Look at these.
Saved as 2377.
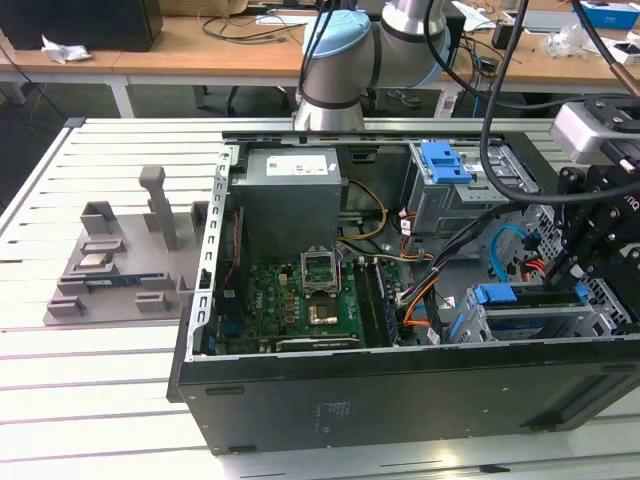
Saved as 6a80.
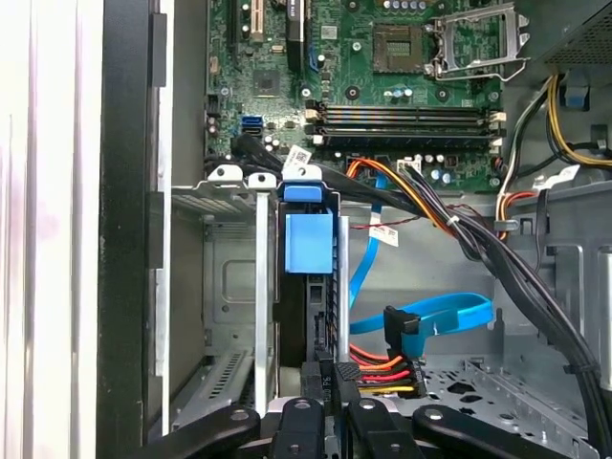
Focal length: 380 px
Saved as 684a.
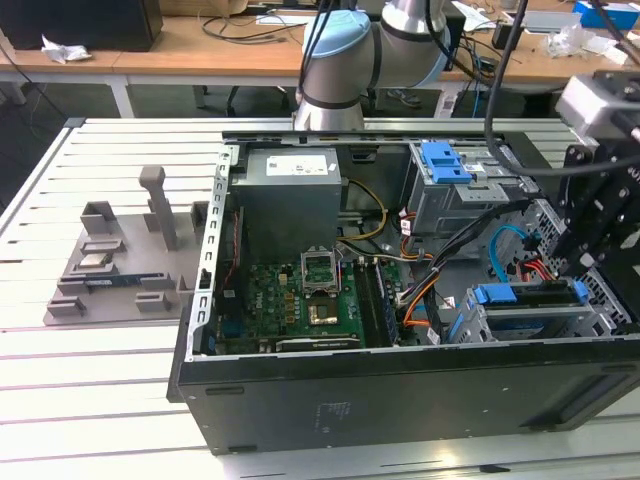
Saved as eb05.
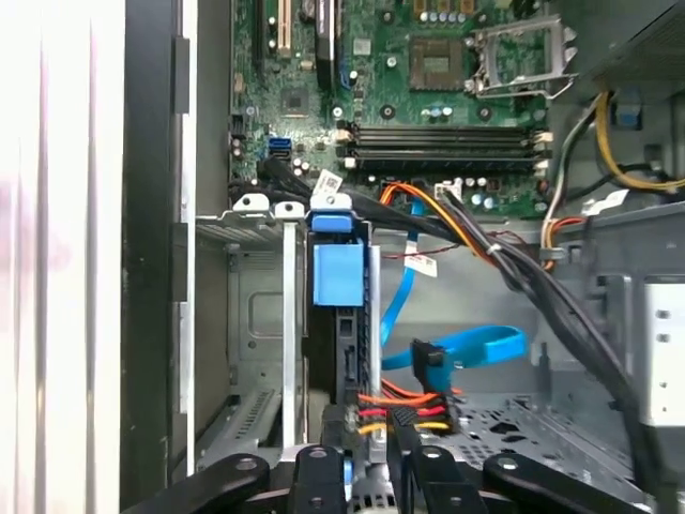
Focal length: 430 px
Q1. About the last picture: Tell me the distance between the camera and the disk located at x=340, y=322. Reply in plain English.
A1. The disk located at x=340, y=322 sits 7.3 inches from the camera.

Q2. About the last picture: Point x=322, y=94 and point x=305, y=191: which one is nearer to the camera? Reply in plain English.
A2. Of point x=322, y=94 and point x=305, y=191, the one in front from the camera's view is point x=305, y=191.

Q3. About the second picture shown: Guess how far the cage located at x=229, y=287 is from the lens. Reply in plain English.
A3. The cage located at x=229, y=287 appears at a camera distance of 12.6 inches.

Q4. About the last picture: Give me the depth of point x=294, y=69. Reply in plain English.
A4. The z-distance from the camera to point x=294, y=69 is 12.8 inches.

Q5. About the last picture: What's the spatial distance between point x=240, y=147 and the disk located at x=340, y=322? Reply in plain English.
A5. The actual distance between point x=240, y=147 and the disk located at x=340, y=322 is close to 7.4 inches.

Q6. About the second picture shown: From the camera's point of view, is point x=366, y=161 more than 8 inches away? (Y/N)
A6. Y.

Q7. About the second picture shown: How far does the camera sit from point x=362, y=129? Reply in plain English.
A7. Point x=362, y=129 appears at a camera distance of 12.1 inches.

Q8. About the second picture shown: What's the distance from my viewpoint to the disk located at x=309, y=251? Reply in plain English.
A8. Along the camera's viewing axis, the disk located at x=309, y=251 is 6.5 inches out.

